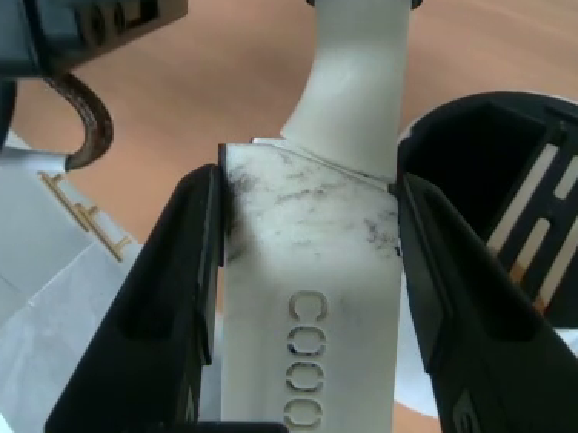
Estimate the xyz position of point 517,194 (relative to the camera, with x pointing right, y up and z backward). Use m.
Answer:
(0.122, 0.012, -0.270)

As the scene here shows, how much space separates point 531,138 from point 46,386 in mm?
1301

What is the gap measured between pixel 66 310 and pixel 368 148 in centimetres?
138.0

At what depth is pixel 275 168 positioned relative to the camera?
12.6cm

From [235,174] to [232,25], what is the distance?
24.48 inches

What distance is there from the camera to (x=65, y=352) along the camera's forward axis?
127.4cm

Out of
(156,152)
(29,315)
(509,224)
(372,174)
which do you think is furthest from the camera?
(29,315)

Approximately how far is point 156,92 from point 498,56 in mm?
428

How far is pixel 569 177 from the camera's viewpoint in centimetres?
27.1

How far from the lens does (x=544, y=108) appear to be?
11.09 inches

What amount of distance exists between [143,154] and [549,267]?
443 mm

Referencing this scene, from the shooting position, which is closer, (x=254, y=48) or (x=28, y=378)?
(x=254, y=48)

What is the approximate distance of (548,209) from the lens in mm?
265

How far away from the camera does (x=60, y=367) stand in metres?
1.256

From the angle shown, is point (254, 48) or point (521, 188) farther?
point (254, 48)

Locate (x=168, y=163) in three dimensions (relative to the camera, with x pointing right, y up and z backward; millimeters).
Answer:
(-136, 60, -554)

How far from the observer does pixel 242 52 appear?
2.143 ft

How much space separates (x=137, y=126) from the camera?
1.942 ft

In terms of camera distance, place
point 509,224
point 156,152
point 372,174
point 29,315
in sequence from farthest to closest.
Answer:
1. point 29,315
2. point 156,152
3. point 509,224
4. point 372,174

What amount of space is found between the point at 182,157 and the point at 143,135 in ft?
0.212

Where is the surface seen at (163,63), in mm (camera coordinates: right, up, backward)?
(-168, 205, -655)

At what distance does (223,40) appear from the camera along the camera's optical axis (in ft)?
2.202

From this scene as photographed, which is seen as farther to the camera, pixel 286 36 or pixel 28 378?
pixel 28 378
